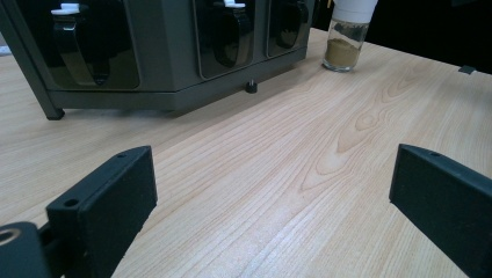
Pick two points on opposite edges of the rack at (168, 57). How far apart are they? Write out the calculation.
True size ≈ 34.3 cm
Opposite edges: (16, 60), (298, 60)
Size in pixels = 298 − 16 = 282 px
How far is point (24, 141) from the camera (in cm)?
22.4
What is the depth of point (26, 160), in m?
0.206
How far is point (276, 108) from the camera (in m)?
0.314
